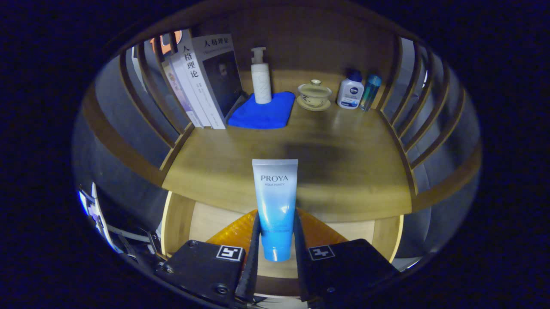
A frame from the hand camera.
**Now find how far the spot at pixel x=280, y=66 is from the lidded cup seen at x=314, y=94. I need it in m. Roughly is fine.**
0.13

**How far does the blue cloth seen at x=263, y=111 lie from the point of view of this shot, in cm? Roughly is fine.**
31

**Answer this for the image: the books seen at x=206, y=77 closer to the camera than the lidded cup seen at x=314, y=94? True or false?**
true

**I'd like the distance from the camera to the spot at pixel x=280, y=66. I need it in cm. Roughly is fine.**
28

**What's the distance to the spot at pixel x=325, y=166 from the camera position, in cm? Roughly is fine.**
23

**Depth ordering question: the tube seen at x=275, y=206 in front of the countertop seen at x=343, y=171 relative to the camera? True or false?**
true

